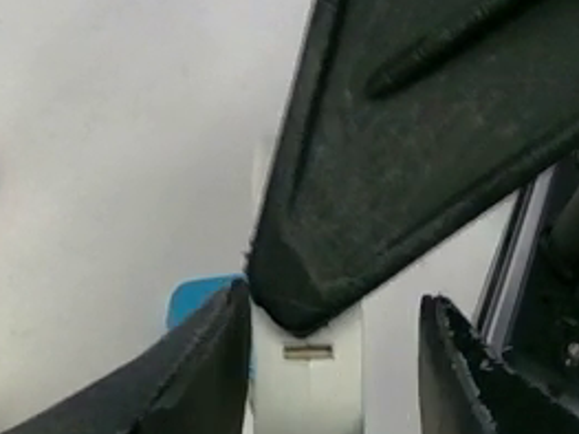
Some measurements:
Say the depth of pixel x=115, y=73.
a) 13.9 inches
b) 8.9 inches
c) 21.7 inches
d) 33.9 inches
c) 21.7 inches
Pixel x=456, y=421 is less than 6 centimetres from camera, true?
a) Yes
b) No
b) No
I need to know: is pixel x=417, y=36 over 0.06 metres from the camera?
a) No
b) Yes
b) Yes
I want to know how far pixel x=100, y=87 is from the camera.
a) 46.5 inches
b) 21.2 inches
b) 21.2 inches
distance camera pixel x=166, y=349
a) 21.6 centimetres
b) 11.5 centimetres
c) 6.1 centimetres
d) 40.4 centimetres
b) 11.5 centimetres
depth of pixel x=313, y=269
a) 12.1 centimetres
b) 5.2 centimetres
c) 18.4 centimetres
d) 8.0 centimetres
a) 12.1 centimetres
